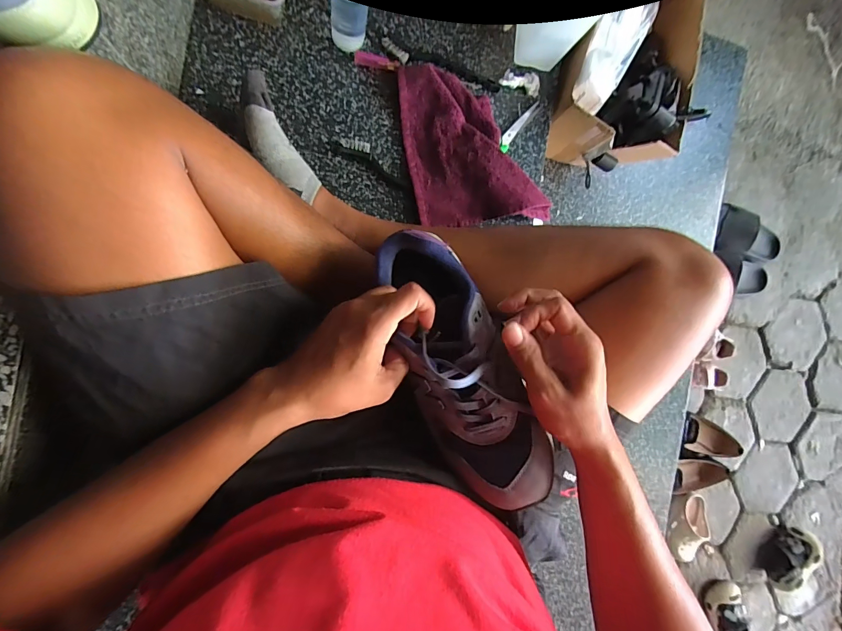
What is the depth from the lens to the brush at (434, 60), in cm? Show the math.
Edge pixels: (382, 45), (501, 88)
Actual size across the view ≈ 18.0 cm
Size in pixels = √((501 − 382)² + (88 − 45)²) = 127 px
Focal length ≈ 400 px
Depth = focal length × actual size / size in pixels = 400 × 18.0 / 127 = 56.7 cm
